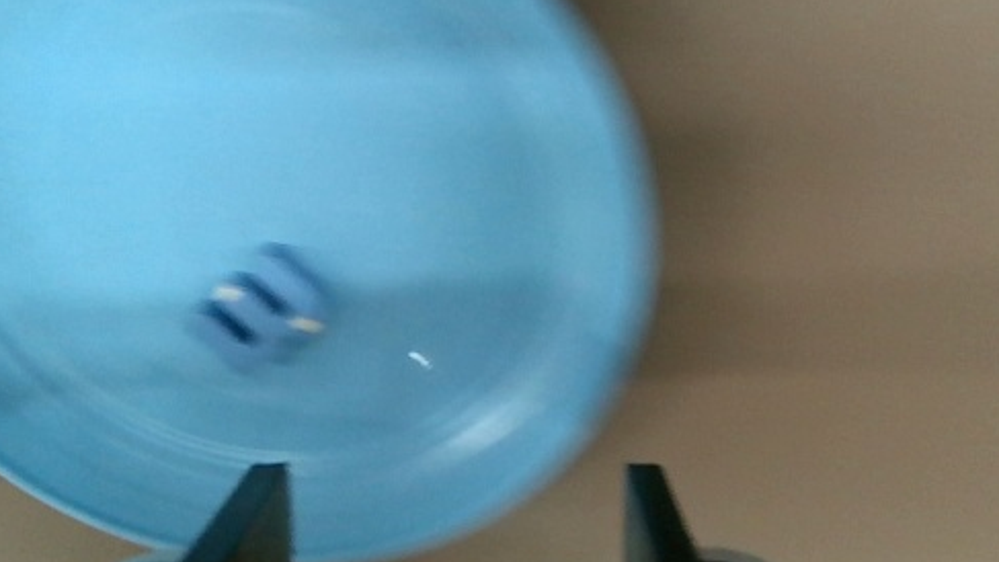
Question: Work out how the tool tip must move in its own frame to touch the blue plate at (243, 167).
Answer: 5.6 centimeters left, then 6.6 centimeters up, then 4.2 centimeters forward

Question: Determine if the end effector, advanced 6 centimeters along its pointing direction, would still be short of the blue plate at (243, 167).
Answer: nope

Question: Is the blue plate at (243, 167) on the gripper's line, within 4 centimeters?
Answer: nope

